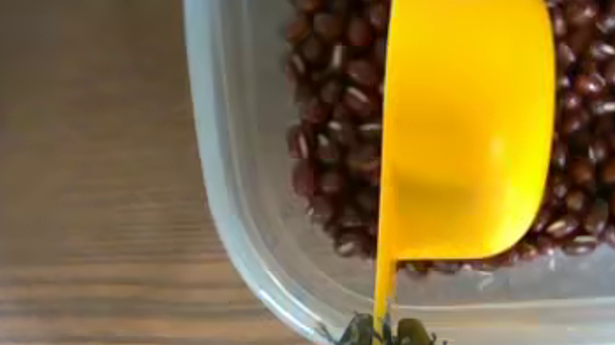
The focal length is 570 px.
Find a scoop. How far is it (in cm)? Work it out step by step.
Location: (471, 46)
Edge pixels: (383, 142), (549, 150)
Size in the image = √((549 - 383)² + (150 - 142)²) = 166 px
Physical size ≈ 3.0 cm
Distance = focal length × physical size / size in the image = 570 × 3.0 / 166 = 10.3 cm
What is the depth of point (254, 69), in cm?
12.3
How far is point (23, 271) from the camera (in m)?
0.21
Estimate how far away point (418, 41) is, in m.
0.10
